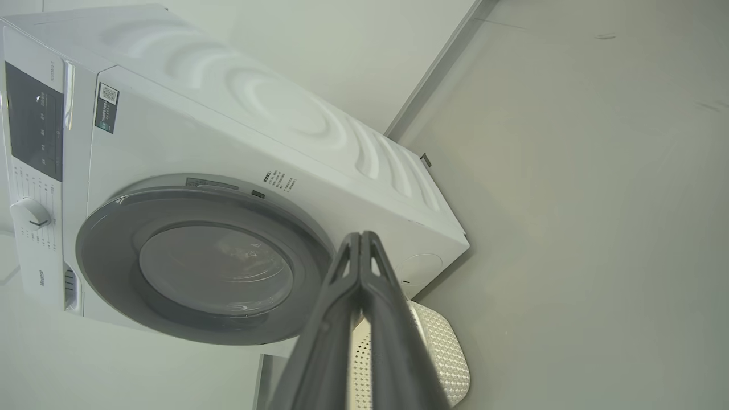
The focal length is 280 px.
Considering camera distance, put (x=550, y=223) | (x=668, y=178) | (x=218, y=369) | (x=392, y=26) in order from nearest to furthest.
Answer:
(x=668, y=178), (x=550, y=223), (x=392, y=26), (x=218, y=369)

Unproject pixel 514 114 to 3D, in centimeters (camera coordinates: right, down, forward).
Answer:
(38.5, -23.1, 71.6)

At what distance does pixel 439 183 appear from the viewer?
34.15 inches

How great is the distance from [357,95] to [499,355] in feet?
2.920

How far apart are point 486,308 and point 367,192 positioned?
0.330 metres

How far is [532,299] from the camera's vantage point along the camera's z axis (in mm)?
487

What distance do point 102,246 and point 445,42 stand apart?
108.0 cm

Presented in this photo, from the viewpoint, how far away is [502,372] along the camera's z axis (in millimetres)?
476

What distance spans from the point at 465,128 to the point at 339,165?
541 mm

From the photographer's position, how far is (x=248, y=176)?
45.6 cm

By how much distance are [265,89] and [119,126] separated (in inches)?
9.77

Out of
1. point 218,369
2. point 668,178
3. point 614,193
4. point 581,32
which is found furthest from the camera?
point 218,369

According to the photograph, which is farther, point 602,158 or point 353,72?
point 353,72

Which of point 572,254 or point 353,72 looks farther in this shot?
point 353,72

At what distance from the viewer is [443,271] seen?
0.692m

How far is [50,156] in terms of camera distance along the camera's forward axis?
394 millimetres

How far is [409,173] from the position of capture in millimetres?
699

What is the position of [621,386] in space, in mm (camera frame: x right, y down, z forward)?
(327, 231, 342)

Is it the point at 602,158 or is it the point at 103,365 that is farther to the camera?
the point at 103,365

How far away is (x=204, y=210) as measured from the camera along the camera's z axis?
0.446 metres

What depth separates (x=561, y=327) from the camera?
16.94 inches

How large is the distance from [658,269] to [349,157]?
49.5 cm

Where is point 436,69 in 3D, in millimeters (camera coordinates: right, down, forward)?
(264, -493, 1018)
